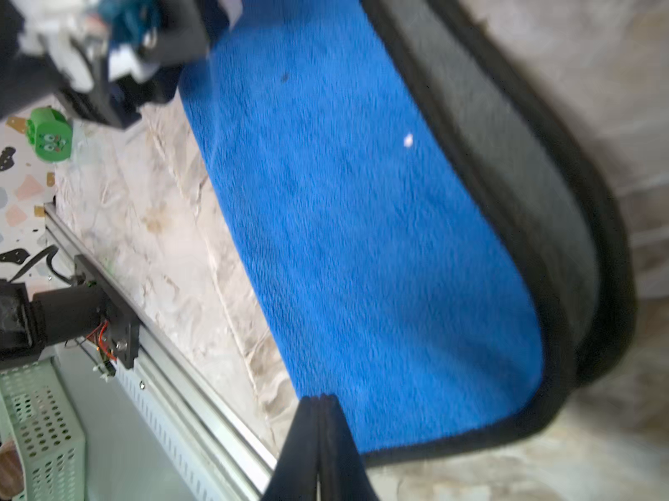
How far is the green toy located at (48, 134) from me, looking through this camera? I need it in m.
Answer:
roughly 0.364 m
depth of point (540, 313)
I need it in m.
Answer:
roughly 0.109 m
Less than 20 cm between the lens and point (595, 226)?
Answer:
yep
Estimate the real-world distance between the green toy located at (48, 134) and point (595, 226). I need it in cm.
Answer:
roughly 56.7 cm
